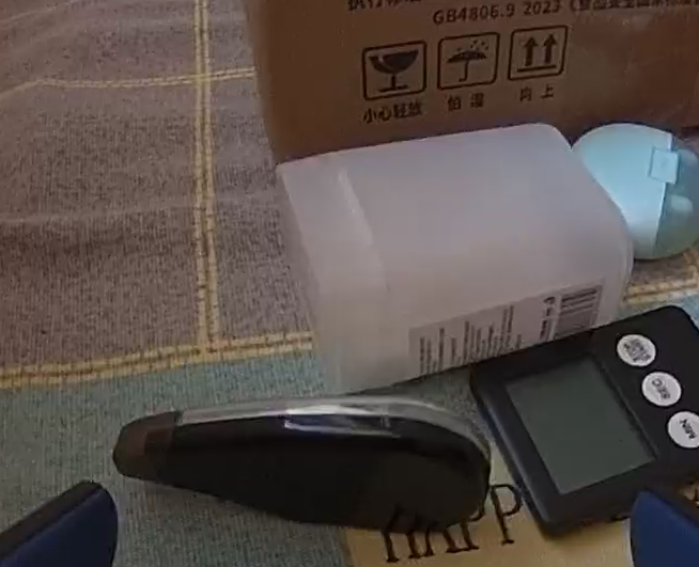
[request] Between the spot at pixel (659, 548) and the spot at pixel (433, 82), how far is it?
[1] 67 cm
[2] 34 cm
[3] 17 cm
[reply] 3
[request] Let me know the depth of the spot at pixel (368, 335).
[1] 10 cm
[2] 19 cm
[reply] 2
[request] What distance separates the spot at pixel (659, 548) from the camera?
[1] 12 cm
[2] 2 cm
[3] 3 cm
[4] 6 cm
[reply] 1
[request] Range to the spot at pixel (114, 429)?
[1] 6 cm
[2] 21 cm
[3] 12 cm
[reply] 2
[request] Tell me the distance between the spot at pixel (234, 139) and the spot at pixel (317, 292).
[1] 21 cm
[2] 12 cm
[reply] 2
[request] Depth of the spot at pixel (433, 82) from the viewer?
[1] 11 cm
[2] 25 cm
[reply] 2
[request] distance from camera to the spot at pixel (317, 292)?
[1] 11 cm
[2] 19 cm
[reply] 2
